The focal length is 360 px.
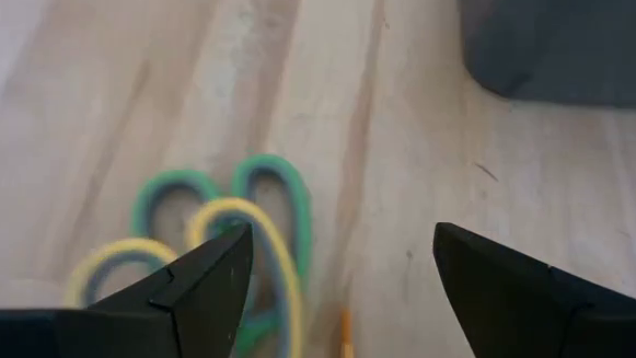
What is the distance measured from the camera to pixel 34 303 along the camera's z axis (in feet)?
0.454

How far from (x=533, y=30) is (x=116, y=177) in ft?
0.610

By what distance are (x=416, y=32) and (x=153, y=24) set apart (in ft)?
0.472

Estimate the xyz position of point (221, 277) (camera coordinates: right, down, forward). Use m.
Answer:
(-0.021, 0.022, 0.078)

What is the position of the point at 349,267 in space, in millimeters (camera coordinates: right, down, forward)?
(13, 37, 148)

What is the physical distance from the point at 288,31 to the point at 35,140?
0.137 metres

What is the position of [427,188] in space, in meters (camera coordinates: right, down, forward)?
(0.049, 0.004, 0.161)

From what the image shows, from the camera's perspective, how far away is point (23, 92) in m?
0.172

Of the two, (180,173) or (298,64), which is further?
(298,64)

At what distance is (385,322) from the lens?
0.141 m

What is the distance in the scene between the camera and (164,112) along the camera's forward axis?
0.171 meters

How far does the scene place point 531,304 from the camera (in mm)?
67

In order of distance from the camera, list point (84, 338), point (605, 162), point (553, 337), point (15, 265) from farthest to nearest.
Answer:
1. point (605, 162)
2. point (15, 265)
3. point (553, 337)
4. point (84, 338)

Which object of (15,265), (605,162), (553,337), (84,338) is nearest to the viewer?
(84,338)

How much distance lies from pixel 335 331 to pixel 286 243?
1.57 inches

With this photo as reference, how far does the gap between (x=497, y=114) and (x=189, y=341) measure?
170 millimetres

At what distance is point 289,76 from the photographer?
0.590 ft

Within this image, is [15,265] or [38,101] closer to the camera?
[15,265]

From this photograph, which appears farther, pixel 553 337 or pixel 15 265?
pixel 15 265

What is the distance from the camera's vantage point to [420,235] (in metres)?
0.153

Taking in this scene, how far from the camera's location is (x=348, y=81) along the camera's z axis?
180 millimetres

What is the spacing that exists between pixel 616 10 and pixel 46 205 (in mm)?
234

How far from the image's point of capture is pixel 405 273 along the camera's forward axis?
5.82 inches
